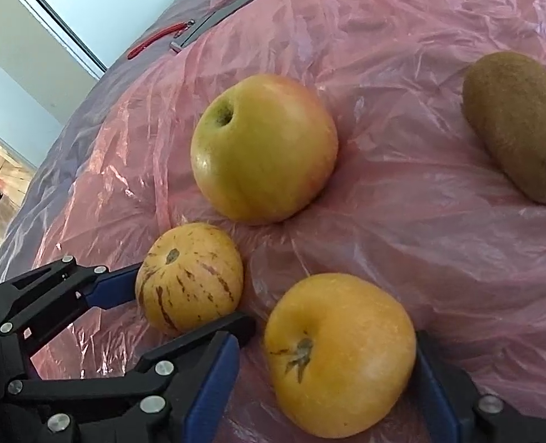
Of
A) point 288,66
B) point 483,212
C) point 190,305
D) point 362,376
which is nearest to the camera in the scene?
point 362,376

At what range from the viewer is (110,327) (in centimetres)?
17.3

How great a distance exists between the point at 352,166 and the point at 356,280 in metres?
0.062

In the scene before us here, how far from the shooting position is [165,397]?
0.079m

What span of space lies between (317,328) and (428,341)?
0.120 feet

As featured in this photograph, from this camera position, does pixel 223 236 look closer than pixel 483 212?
No

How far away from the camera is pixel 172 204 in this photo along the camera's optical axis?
0.649 ft

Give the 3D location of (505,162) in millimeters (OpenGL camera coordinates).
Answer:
(83, 23, -102)

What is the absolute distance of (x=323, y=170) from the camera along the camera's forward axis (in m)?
0.143

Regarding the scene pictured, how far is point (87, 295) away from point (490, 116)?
0.636 feet

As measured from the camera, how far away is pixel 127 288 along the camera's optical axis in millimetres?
165

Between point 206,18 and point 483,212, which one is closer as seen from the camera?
point 483,212

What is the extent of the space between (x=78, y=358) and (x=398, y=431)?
0.609ft

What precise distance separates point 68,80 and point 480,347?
1081 millimetres

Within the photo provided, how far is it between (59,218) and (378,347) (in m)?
0.303

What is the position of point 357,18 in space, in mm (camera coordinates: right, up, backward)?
(48, 130, -184)

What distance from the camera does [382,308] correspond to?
9.2 centimetres

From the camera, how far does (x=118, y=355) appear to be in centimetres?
16.1

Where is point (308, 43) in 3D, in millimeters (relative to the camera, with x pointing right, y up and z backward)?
(19, 114, -196)

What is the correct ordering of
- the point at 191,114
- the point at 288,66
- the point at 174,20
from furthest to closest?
the point at 174,20
the point at 191,114
the point at 288,66

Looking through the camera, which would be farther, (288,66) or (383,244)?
(288,66)

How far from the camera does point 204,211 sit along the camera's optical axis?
18.3cm

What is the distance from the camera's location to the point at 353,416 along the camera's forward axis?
0.266 feet
